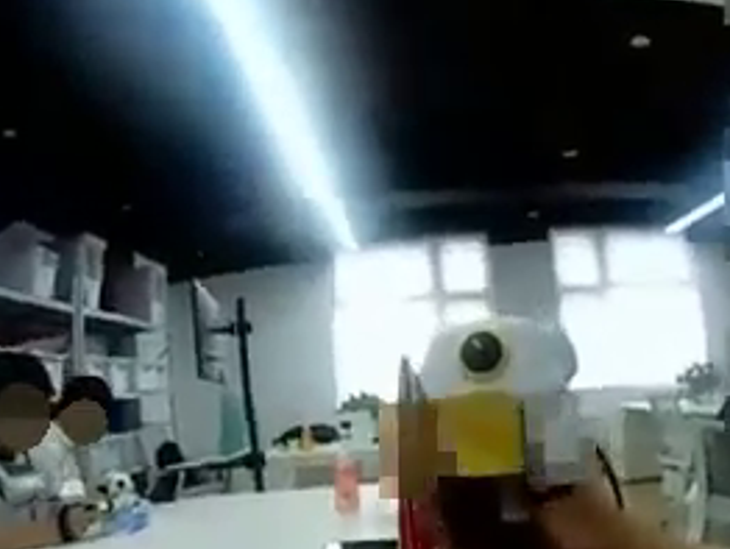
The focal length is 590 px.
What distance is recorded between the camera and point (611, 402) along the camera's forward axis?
4.497 meters

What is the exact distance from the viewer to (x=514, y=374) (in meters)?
0.280

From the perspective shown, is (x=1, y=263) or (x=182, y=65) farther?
(x=1, y=263)

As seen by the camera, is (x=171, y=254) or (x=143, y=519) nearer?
(x=143, y=519)

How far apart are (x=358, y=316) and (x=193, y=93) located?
269.0 centimetres

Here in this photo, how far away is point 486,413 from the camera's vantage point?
7.11 inches

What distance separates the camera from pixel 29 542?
1208mm

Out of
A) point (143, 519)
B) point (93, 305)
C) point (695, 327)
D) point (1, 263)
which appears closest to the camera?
point (143, 519)

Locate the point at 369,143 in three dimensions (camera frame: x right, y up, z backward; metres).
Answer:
(0.009, 0.823, -3.636)

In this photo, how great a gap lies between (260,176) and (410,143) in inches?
41.67

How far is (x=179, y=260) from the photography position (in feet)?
17.401

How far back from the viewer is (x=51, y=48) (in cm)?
222.6

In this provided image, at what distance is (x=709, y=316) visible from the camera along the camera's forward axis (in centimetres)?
453.3

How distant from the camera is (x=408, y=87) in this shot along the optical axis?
9.961 feet

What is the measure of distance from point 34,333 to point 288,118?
207.6 cm

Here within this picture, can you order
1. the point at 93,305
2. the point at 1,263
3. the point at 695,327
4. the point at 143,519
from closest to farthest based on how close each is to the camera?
the point at 143,519 → the point at 1,263 → the point at 93,305 → the point at 695,327

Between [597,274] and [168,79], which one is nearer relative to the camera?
[168,79]

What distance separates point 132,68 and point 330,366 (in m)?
3.122

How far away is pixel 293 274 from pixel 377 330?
0.926 meters

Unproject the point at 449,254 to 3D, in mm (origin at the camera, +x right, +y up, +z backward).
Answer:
(723, 176, -5086)

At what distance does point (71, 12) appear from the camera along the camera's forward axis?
2051 mm

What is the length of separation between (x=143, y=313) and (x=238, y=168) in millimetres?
1572

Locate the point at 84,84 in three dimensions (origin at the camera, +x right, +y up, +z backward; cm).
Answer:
(-136.7, 99.8, -256.6)
